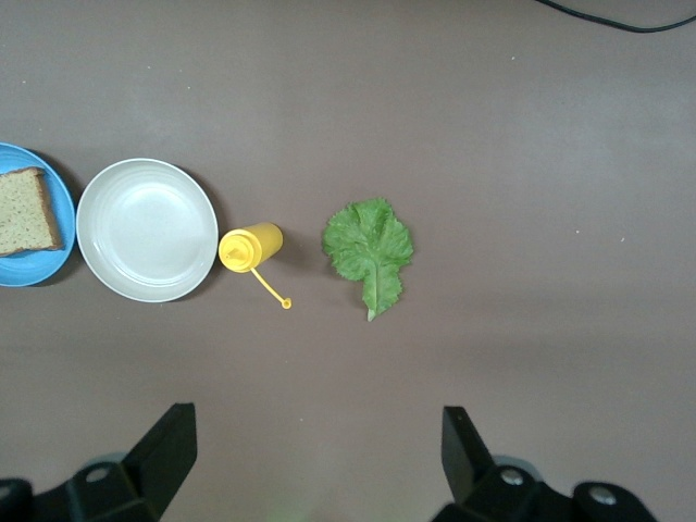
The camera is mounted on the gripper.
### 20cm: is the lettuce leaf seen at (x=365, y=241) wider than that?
No

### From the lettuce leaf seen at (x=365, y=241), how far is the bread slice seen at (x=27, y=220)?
47cm

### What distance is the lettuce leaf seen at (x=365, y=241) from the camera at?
58cm

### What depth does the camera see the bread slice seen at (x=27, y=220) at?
58cm

